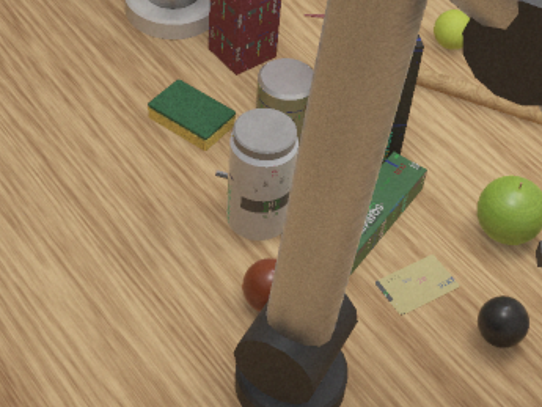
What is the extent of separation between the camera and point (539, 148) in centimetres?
142.4

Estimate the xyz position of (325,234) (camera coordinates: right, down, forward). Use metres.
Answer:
(0.046, 0.026, 0.916)

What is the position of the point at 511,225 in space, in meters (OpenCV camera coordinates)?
(0.279, 0.026, 1.262)

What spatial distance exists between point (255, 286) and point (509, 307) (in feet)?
0.91

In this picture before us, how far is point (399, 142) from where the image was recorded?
53.24 inches

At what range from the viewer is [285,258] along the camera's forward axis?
0.97 metres

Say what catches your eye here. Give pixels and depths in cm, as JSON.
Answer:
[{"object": "sponge", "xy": [192, 113], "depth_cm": 138.6}, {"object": "ball", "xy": [450, 29], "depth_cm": 150.2}, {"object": "card", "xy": [417, 285], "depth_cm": 126.4}]

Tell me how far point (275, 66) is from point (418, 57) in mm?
186

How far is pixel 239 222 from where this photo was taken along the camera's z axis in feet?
4.17

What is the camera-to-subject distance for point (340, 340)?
3.561ft

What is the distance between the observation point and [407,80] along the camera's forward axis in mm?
1272

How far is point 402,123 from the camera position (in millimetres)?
1327

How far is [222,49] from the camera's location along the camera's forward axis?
1.48 m
